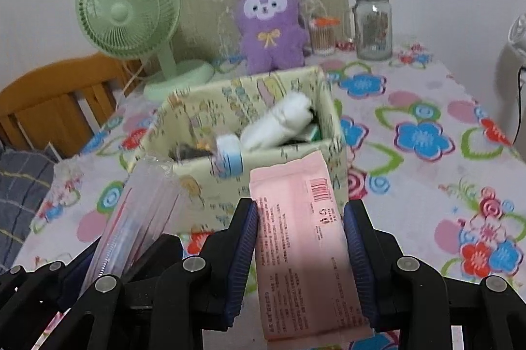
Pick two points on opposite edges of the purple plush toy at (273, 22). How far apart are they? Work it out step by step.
Physical size ≈ 12.5 cm
Endpoints: (238, 29), (298, 18)
Apparent size = √((298 − 238)² + (29 − 18)²) = 61 px
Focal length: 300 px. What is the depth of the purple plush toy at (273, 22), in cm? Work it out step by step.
Depth = focal length × physical size ÷ apparent size = 300 × 12.5 ÷ 61 = 61.5 cm
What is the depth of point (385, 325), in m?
0.065
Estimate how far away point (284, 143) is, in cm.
29.9
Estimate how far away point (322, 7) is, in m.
0.652
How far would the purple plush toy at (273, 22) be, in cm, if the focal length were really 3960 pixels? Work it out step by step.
Depth = focal length × physical size ÷ apparent size = 3960 × 12.5 ÷ 61 = 811.5 cm
